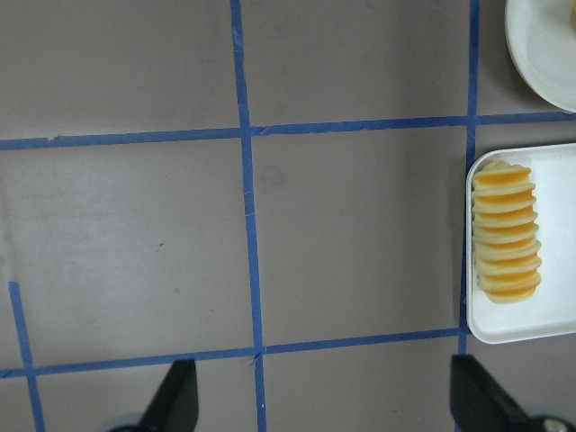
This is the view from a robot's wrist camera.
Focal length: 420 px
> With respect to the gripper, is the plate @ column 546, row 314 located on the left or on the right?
Hmm, right.
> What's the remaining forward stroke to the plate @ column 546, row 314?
Still 325 millimeters.
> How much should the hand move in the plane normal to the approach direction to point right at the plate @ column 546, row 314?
Move 290 millimeters right and 95 millimeters down.
